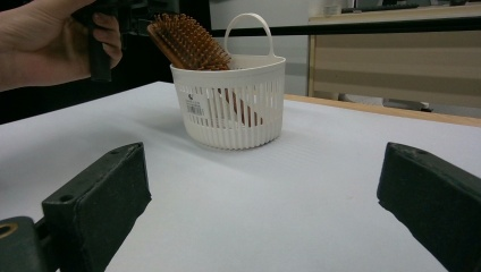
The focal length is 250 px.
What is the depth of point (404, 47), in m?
1.163
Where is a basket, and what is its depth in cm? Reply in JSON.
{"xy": [230, 100], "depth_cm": 28.2}
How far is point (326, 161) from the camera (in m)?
0.277
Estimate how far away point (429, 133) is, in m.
0.316
